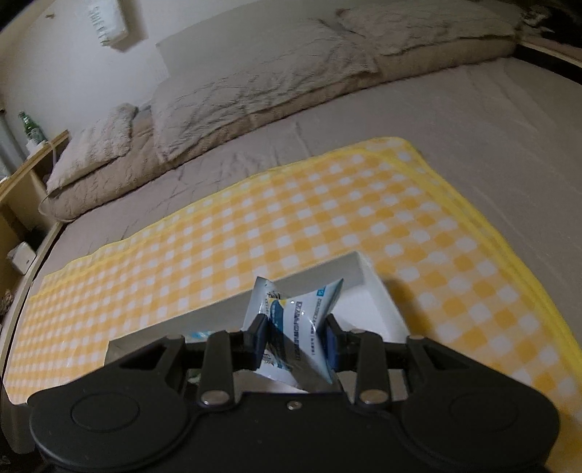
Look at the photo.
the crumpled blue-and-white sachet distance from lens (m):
0.124
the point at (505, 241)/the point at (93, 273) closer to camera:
point at (505, 241)
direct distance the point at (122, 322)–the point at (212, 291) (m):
0.183
